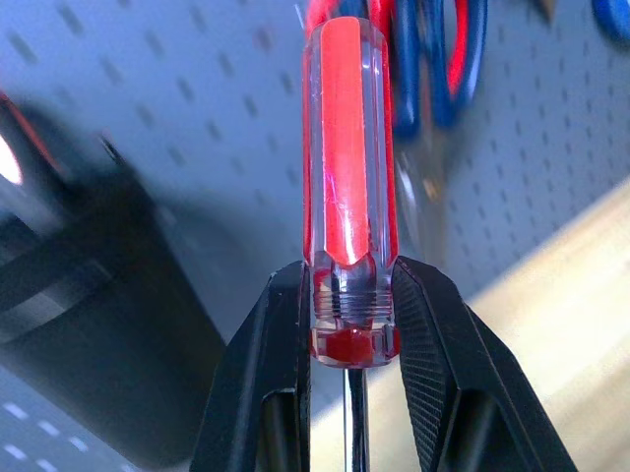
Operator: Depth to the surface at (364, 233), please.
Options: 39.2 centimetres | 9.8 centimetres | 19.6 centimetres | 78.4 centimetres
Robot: 9.8 centimetres
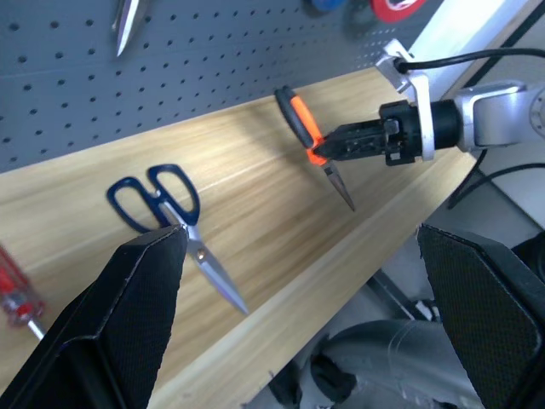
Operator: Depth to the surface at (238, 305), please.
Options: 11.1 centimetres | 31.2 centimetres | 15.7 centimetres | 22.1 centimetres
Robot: 31.2 centimetres
